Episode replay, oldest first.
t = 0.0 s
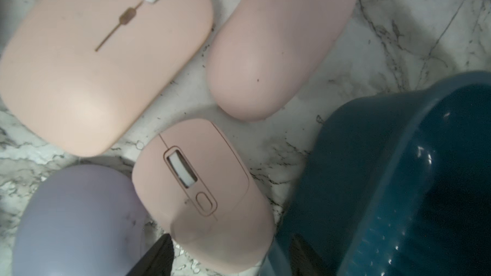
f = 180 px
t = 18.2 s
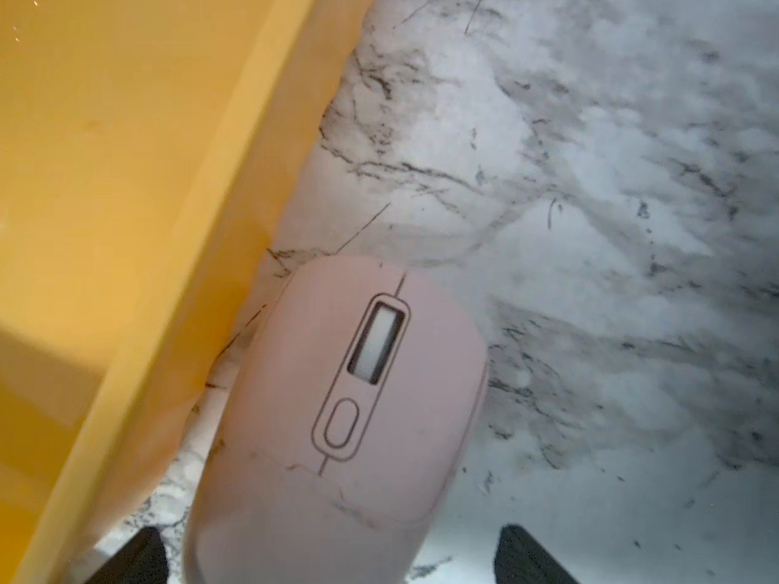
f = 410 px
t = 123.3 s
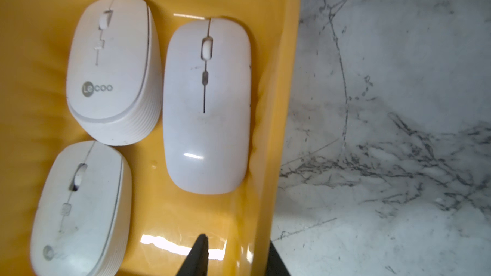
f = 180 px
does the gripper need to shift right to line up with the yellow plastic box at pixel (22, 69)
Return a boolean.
false
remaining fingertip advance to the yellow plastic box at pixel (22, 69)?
0.064 meters
